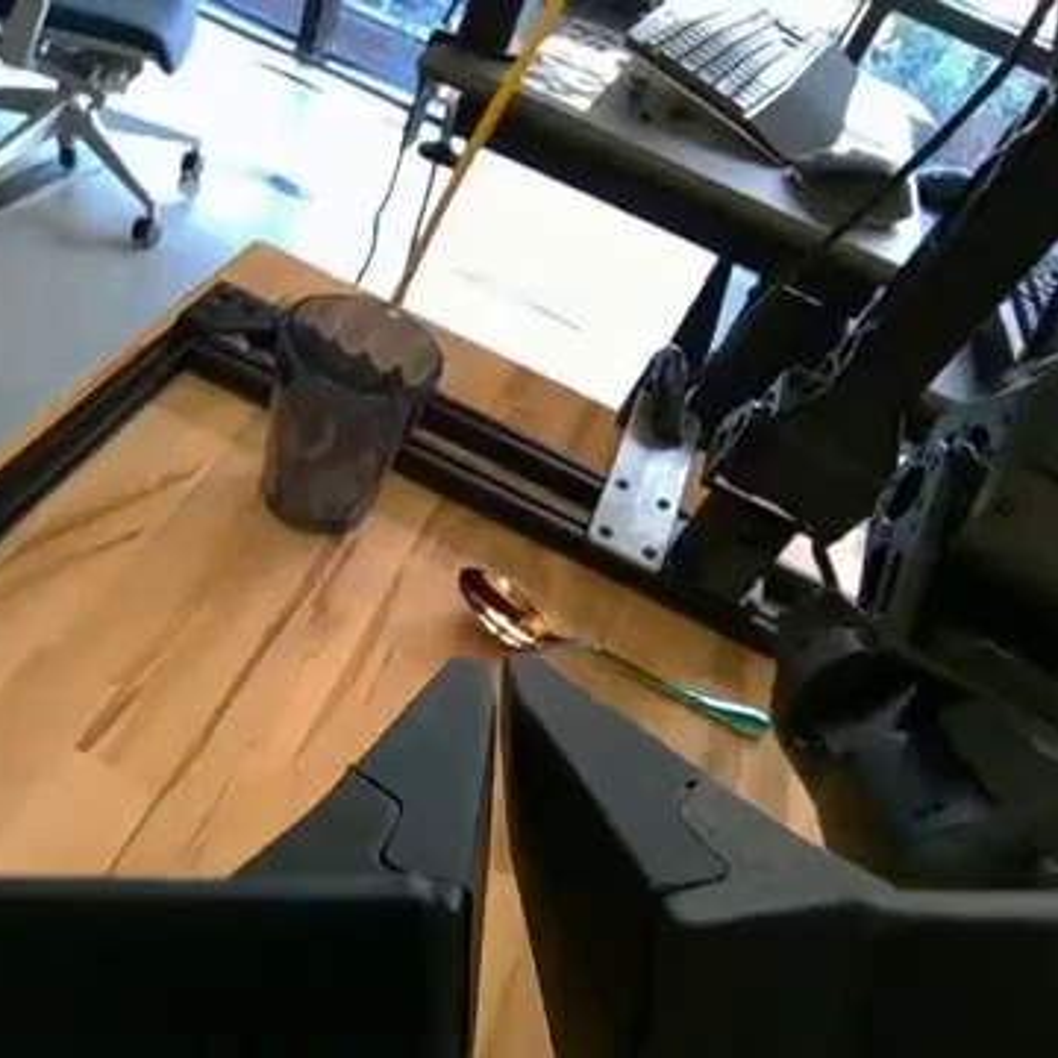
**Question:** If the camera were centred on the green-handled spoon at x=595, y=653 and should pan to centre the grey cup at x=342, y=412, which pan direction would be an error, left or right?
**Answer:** right

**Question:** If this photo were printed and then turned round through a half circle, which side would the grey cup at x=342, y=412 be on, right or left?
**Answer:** right

